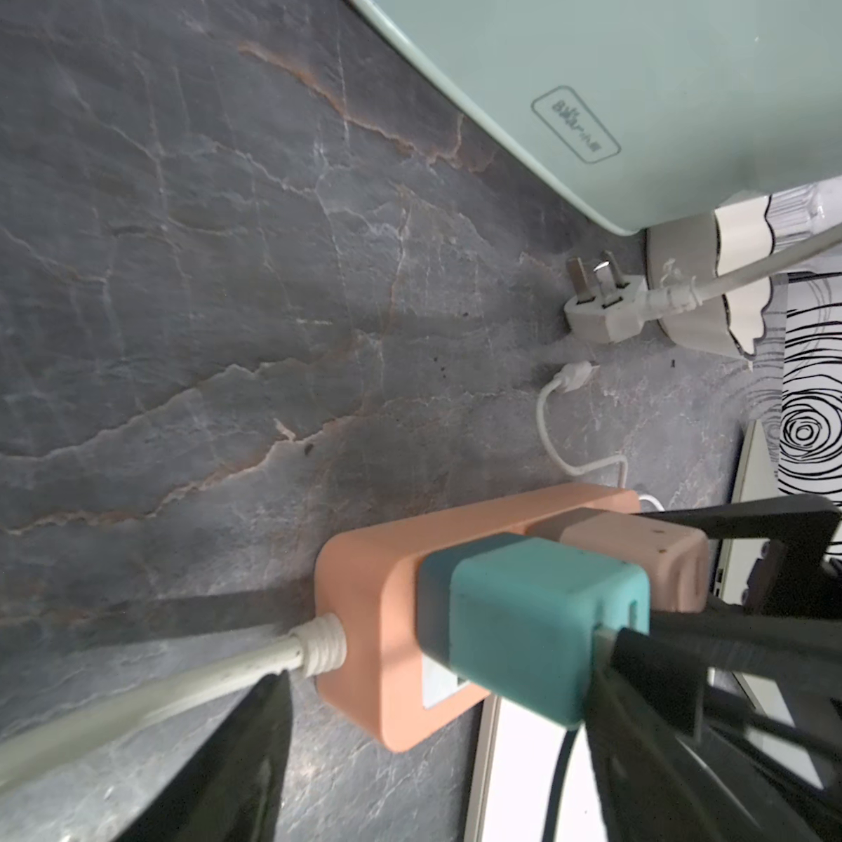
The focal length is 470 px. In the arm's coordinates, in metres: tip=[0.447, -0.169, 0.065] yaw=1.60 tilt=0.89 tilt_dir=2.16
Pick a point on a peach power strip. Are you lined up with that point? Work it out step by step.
Peach power strip: pixel (365, 633)
Going straight down, the gripper lands at: (332, 633)
Offset right in the picture: about 0.005 m
Offset up in the picture: about 0.001 m
Picture right, in the arm's axes = (cos(yaw), sin(yaw)) = (cos(1.60), sin(1.60)) = (-0.029, 1.000)
Picture up, in the arm's axes = (-sin(yaw), cos(yaw)) = (-1.000, -0.029)
Move = offset right * picture right + offset up * picture up = 0.005 * (-0.029, 1.000) + 0.001 * (-1.000, -0.029) = (-0.001, 0.005) m
New position = tip + move = (0.447, -0.169) + (-0.001, 0.005) = (0.446, -0.164) m
Distance to move = sqrt((-0.001)^2 + 0.005^2) = 0.005 m
Lined up (within 0.02 m)? 0.005 < 0.02, so yes
